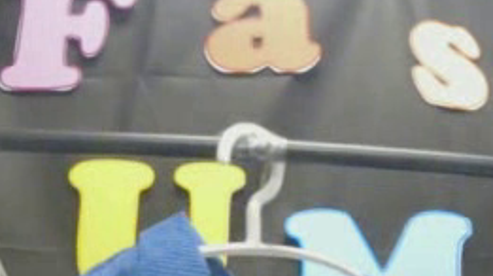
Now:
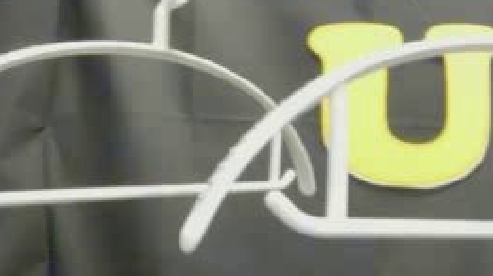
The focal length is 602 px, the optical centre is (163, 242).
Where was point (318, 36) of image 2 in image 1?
[78, 172]
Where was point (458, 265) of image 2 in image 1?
out of view
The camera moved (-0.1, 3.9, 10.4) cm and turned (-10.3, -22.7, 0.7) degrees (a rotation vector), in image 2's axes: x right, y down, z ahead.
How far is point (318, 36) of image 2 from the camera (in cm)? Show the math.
In image 1: (78, 172)
Lens distortion: too large to triangulate
Depth ≈ 96.5 cm
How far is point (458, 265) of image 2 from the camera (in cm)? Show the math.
In image 1: out of view, so can't triangulate
Depth ≈ 81.7 cm
